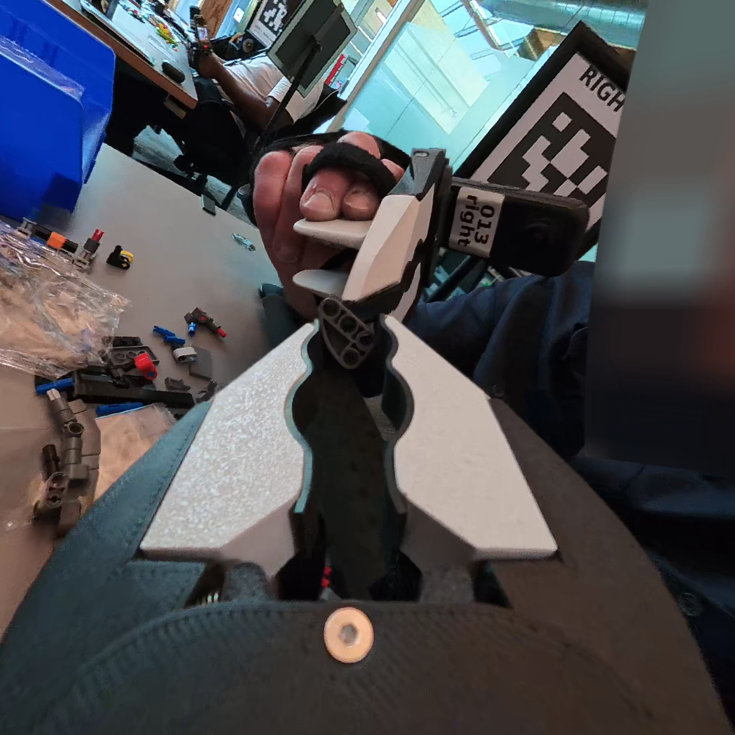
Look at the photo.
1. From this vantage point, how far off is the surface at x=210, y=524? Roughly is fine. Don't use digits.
seven centimetres
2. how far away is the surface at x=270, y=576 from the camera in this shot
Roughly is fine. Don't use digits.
seven centimetres
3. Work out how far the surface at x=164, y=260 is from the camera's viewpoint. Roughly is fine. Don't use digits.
thirty-six centimetres
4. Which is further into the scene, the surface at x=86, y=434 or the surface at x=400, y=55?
the surface at x=400, y=55
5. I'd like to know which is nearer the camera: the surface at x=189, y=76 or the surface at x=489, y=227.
the surface at x=489, y=227
